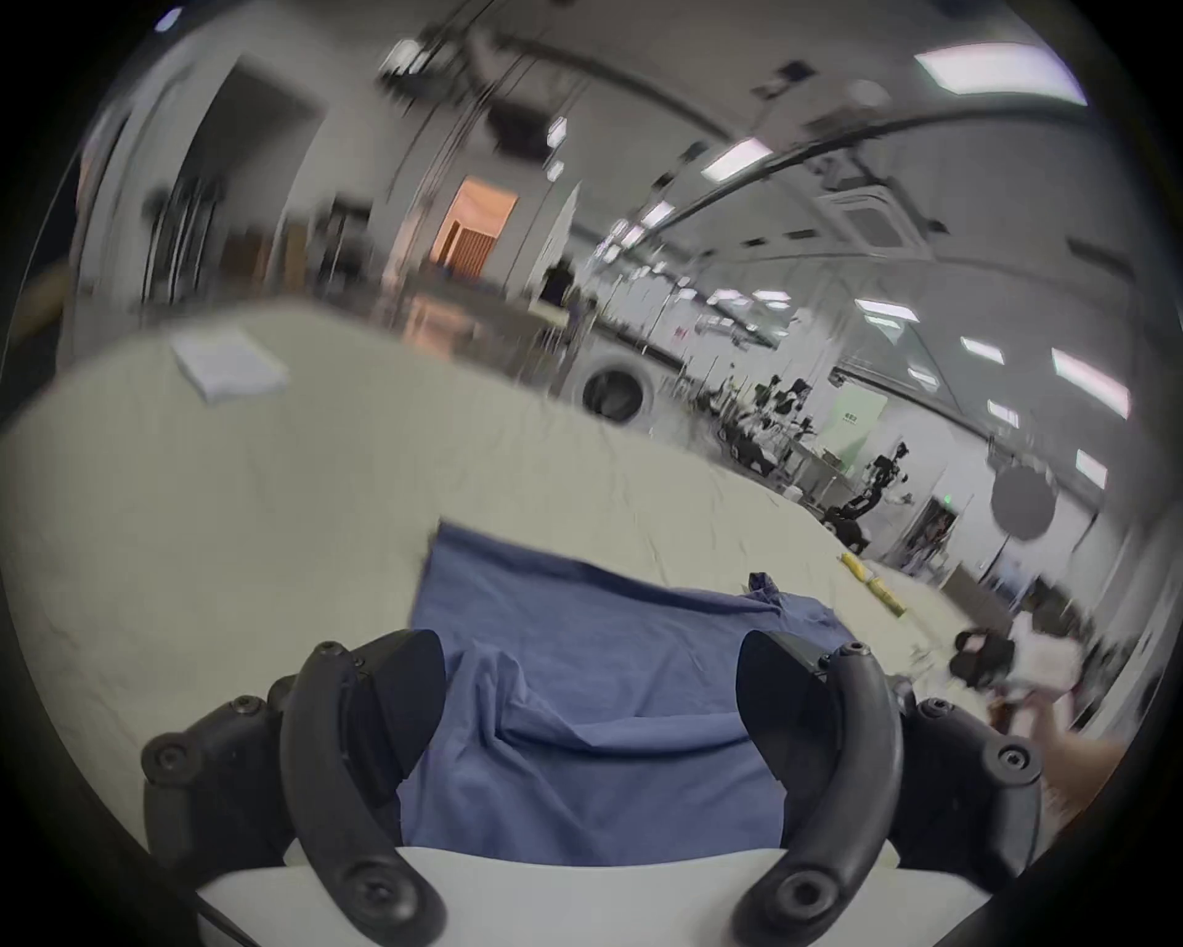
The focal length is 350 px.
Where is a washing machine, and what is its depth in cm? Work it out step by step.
Location: (618, 373)
Endpoints: (575, 354), (656, 396)
Size in the image = √((656 − 575)² + (396 − 354)²) = 91 px
Physical size ≈ 52.5 cm
Depth = focal length × physical size ÷ size in the image = 350 × 52.5 ÷ 91 = 201.9 cm
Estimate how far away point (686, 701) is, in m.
0.283
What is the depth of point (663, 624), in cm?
37.0
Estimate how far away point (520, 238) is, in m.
5.353
